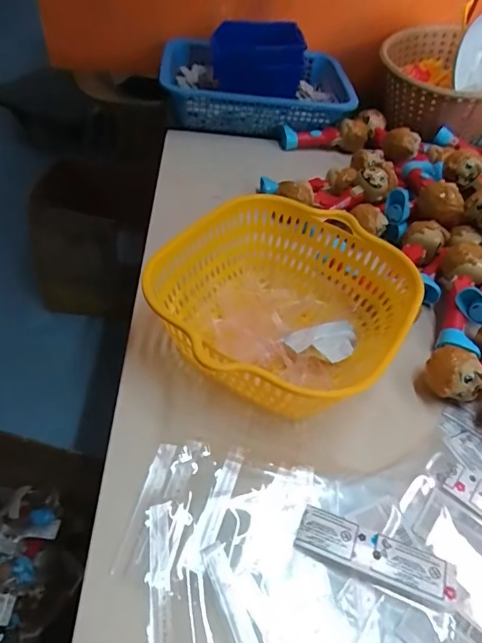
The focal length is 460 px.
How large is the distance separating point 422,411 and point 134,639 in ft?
0.899

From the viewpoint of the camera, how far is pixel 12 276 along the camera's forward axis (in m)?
1.390

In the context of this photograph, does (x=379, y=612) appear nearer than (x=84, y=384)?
Yes

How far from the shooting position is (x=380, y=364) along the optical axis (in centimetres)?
31.9

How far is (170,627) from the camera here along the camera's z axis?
271 millimetres

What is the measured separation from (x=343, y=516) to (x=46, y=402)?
4.652ft

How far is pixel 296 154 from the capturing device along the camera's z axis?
0.711 m

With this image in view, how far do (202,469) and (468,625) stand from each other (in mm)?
195

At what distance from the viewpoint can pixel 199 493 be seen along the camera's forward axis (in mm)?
326

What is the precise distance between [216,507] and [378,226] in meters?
0.359

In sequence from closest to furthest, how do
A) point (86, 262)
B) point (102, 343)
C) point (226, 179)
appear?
1. point (226, 179)
2. point (86, 262)
3. point (102, 343)

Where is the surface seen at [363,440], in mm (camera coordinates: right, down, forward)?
(98, 95, 370)

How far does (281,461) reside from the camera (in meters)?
0.349

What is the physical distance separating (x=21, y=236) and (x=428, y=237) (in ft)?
3.897

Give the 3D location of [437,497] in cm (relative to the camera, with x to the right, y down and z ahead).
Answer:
(14.6, 13.0, 34.2)

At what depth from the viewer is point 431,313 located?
0.486 meters

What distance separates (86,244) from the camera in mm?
1240

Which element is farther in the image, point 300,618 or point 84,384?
point 84,384

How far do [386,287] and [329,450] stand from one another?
162mm

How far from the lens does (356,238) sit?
0.431m

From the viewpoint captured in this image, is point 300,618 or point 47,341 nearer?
point 300,618

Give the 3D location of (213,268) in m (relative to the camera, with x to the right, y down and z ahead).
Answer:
(-0.026, -0.050, 0.442)

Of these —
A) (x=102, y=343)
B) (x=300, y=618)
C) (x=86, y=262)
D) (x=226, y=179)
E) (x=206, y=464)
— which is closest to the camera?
(x=300, y=618)
